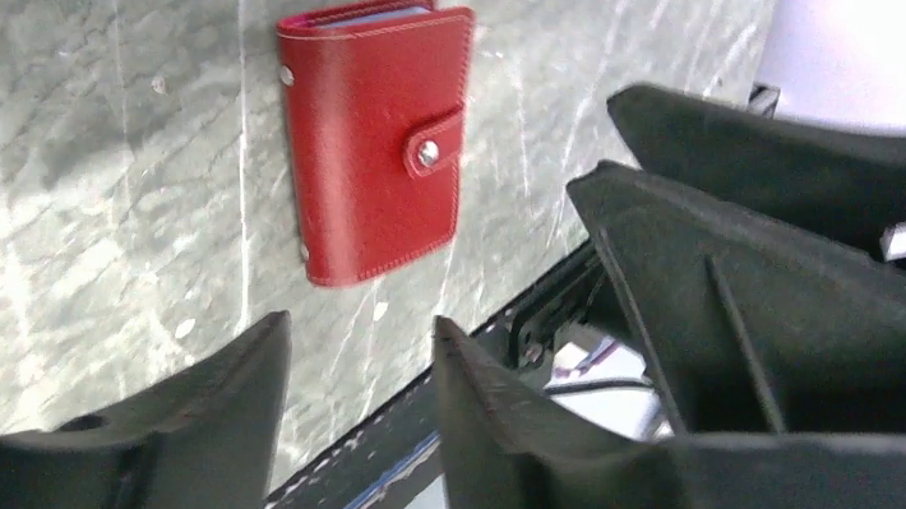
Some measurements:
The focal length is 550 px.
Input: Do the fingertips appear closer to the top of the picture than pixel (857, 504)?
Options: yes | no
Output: yes
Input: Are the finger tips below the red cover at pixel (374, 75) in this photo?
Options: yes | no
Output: yes
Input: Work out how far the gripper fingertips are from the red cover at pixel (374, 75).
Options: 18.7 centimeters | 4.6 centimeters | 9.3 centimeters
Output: 9.3 centimeters
